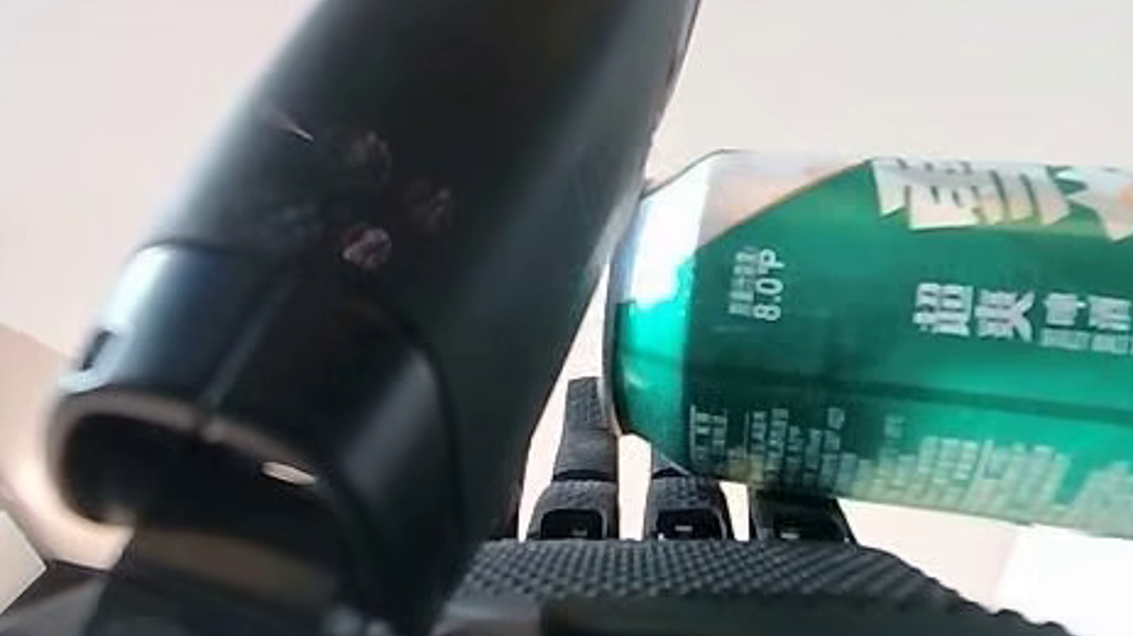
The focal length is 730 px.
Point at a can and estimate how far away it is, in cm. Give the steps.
Position in the image: (1014, 370)
Edge pixels: (1012, 518), (1036, 165)
Apparent span = sqrt((1036 - 1012)**2 + (518 - 165)**2) = 354 px
True span ~ 5.7 cm
Depth = focal length * true span / apparent span = 730 * 5.7 / 354 = 11.8 cm
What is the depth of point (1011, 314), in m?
0.11
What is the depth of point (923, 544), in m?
0.40
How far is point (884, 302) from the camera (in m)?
0.11
